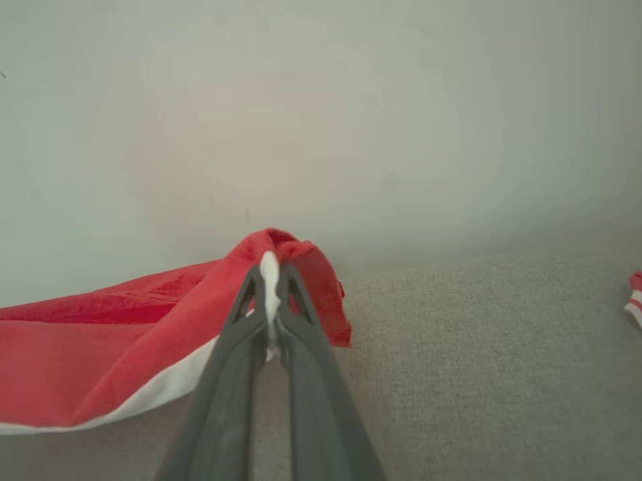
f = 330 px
[request] What's the camera's distance to pixel (578, 116) in mm?
[reply] 341 millimeters
[request] What's the camera's distance to pixel (216, 153) in mm?
[reply] 374 millimeters
[request] What's the camera's distance to pixel (549, 35) in mm?
[reply] 306 millimeters
[request] What's the camera's distance to pixel (15, 22) in mm?
[reply] 303 millimeters
[request] What's the camera's distance to pixel (65, 63) in mm?
[reply] 325 millimeters
[request] What's the camera's distance to pixel (170, 161) in mm?
[reply] 381 millimeters
[request] please estimate depth for pixel (250, 95)
I need it in mm.
[reply] 339 millimeters
